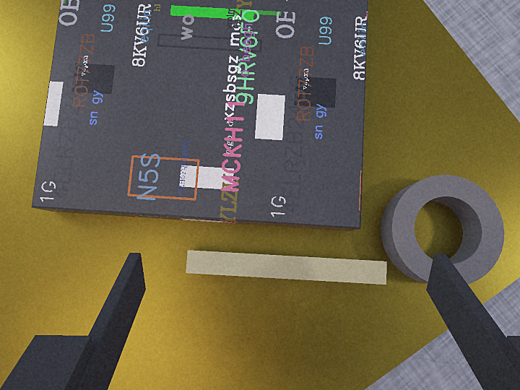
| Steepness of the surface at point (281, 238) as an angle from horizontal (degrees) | 0 degrees |
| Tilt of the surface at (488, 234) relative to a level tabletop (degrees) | 0 degrees |
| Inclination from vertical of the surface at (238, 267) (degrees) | 90 degrees |
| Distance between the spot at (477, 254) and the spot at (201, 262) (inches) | 5in |
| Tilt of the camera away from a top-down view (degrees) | 8 degrees |
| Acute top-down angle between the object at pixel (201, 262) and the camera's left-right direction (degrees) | 3 degrees |
